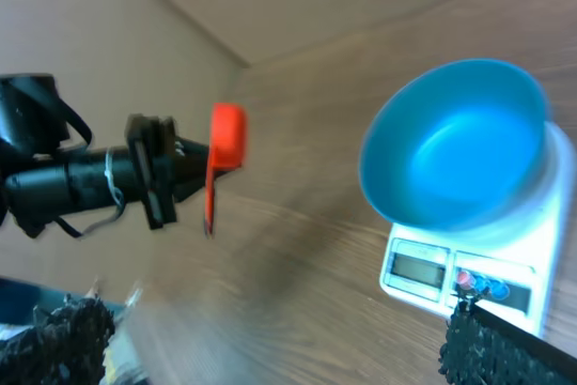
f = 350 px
Compared with panning right, does panning the camera left carry less or more chance of the white scale seen at <503, 251> blocking the middle of the view? Less.
If you had to nudge the bright orange-red scoop seen at <228, 121> out of the gripper's reach, which direction, right or left, in the camera frame would you nudge it? Left.
